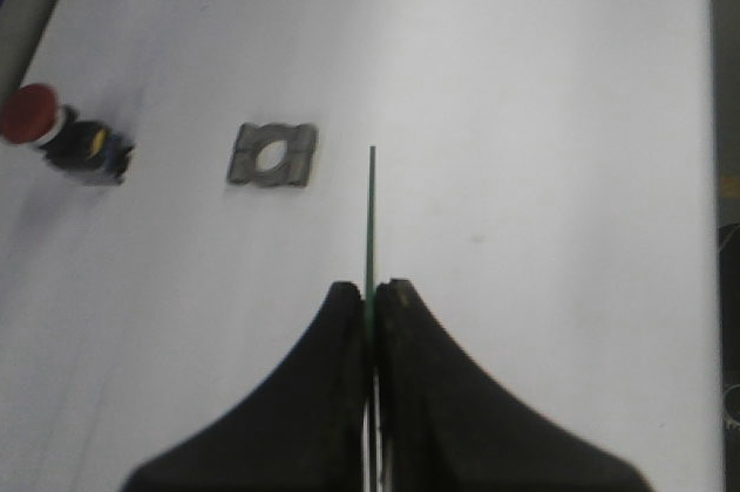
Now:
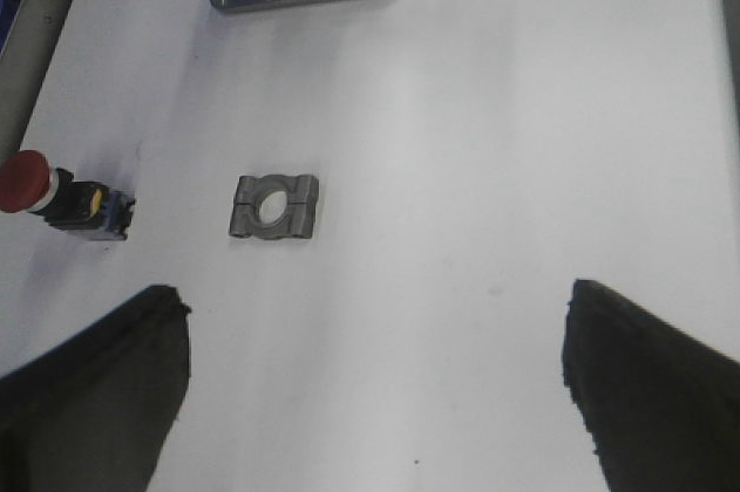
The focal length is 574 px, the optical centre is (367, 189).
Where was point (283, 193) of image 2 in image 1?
[282, 143]
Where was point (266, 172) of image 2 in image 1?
[267, 122]
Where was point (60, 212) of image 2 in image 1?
[62, 149]
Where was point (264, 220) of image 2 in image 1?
[262, 167]
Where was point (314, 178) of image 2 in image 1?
[314, 129]
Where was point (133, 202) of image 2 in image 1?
[132, 147]
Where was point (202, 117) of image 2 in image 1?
[205, 67]
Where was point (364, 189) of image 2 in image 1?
[363, 142]
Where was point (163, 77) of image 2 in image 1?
[168, 26]
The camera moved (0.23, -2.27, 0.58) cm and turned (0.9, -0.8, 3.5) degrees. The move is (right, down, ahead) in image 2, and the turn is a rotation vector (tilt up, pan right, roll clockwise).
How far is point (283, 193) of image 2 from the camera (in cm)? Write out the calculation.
Match in image 1: (282, 143)
Lens distortion: small
Without the rotation = (282, 143) rotated by (-0.9, 0.8, -3.5) degrees = (288, 157)
Disparity in y = 157 - 193 = -36 px
Pixels from centre = 157 - 189 = -32 px
Depth = (focal length * move down - pixels from centre * move ahead) / disparity = (574 * (-2.27) - (-32) * 0.58) / (-36) = (-1302.98 - (-18.56)) / (-36) = -1284.42 / (-36) = 35.7 cm
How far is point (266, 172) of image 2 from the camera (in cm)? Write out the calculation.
Match in image 1: (267, 122)
Lens distortion: small
Without the rotation = (267, 122) rotated by (-0.9, 0.8, -3.5) degrees = (272, 137)
Disparity in y = 137 - 172 = -35 px
Pixels from centre = 137 - 189 = -52 px
Depth = (focal length * move down - pixels from centre * move ahead) / disparity = (574 * (-2.27) - (-52) * 0.58) / (-35) = (-1302.98 - (-30.16)) / (-35) = -1272.82 / (-35) = 36.4 cm
